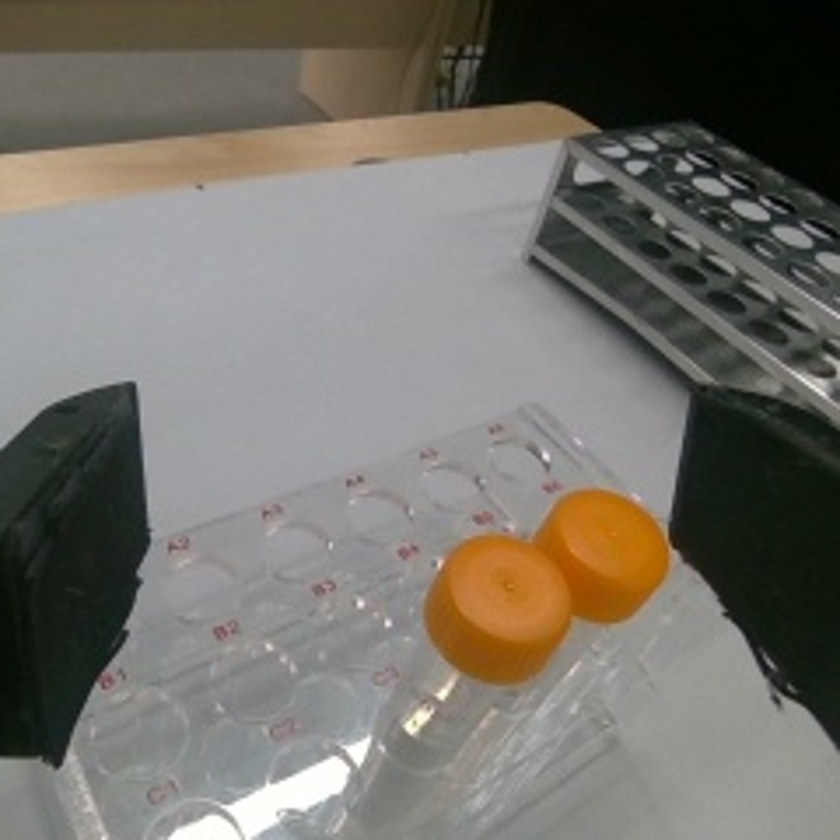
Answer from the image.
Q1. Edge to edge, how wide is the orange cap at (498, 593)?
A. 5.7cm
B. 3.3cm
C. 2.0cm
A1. C.

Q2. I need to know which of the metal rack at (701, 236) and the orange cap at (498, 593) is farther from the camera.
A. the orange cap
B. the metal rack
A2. B.

